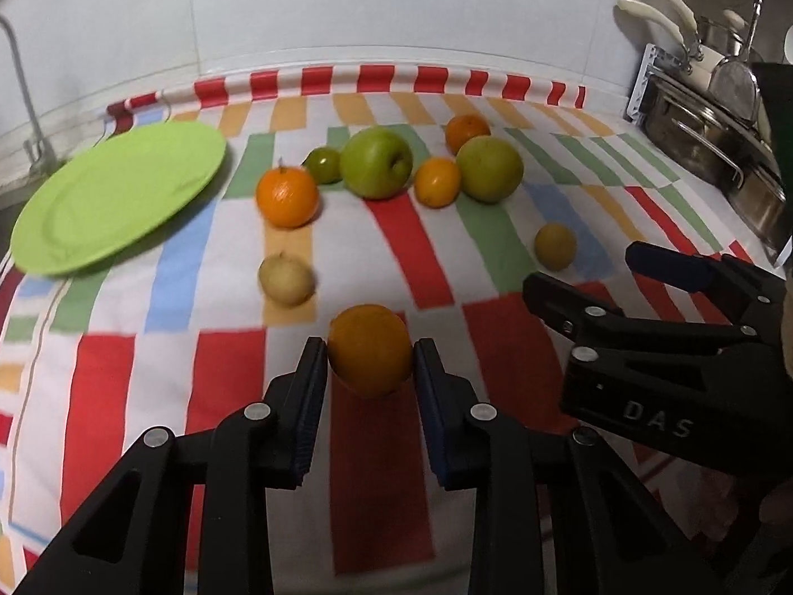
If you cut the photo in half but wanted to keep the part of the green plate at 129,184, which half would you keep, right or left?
Left
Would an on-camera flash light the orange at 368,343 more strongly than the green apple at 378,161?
Yes
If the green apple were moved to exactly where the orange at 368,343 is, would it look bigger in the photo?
Yes
